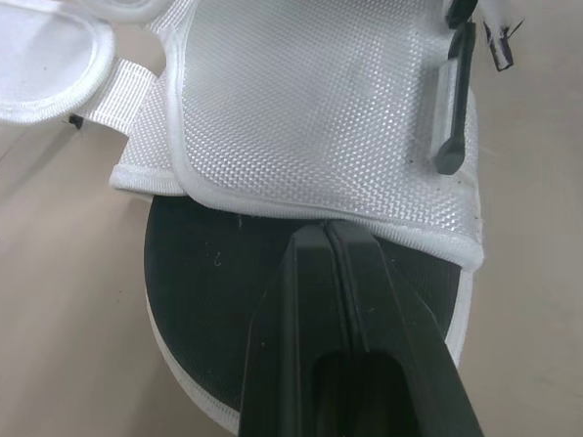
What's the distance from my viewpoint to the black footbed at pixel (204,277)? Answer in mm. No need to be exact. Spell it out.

one hundred four millimetres

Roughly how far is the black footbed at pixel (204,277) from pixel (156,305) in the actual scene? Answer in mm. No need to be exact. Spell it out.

sixteen millimetres

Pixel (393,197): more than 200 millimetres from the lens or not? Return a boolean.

false

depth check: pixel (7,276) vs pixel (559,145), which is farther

pixel (7,276)

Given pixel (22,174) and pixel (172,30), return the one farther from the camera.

pixel (22,174)

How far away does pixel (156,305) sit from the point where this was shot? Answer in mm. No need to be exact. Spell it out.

one hundred five millimetres

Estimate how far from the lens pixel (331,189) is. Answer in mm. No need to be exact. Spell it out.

ninety-five millimetres

